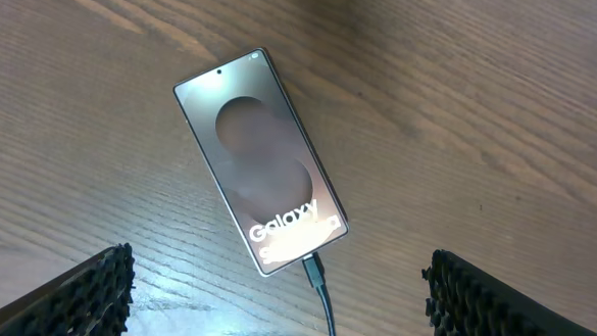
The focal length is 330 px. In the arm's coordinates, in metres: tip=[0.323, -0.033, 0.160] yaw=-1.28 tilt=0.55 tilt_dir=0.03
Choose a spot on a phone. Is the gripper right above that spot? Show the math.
Phone: pixel (284, 206)
Spot straight below the gripper: (252, 211)
Gap right in the image ≈ 0.025 m
Gap up in the image ≈ 0.004 m
Image right, in the arm's axes = (cos(yaw), sin(yaw)) = (cos(-1.28), sin(-1.28)) = (0.287, -0.958)
Image up, in the arm's axes = (-sin(yaw), cos(yaw)) = (0.958, 0.287)
Move = gap right · image right + gap up · image up = 0.025 · (0.287, -0.958) + 0.004 · (0.958, 0.287) = (0.011, -0.023) m
Target = tip + move = (0.323, -0.033) + (0.011, -0.023) = (0.334, -0.056) m
Length of the move = √(0.011² + (-0.023)²) = 0.025 m
Lined up (within 0.02 m)? 0.025 ≥ 0.02, so no
